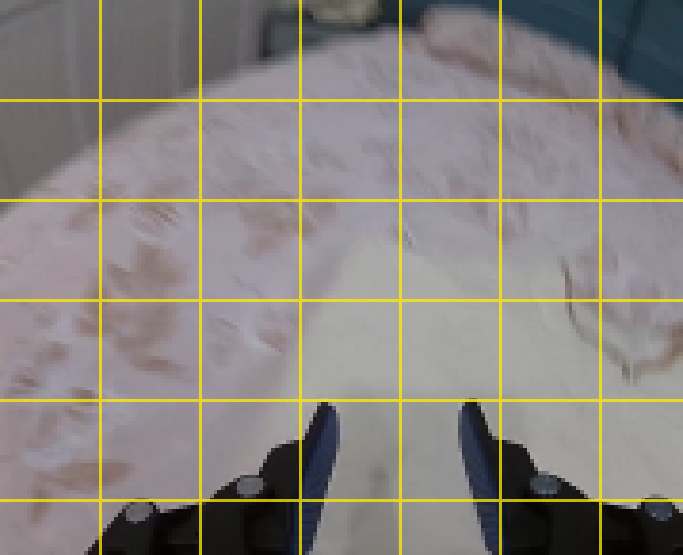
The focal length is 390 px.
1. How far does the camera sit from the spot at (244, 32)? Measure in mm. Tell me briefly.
Approximately 1332 millimeters.
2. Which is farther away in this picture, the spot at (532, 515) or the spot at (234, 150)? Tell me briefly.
The farther one is the spot at (234, 150).
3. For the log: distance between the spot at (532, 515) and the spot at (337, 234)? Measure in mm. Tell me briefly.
Roughly 311 millimeters in a straight line.
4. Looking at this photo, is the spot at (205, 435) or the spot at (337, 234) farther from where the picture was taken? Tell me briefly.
The spot at (337, 234), by depth.
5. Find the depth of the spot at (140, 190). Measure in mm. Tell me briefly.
361 millimeters from the camera.
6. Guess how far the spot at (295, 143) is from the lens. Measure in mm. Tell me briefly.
Looks like 467 millimeters.
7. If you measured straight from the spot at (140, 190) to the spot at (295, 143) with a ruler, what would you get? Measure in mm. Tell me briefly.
About 198 millimeters.
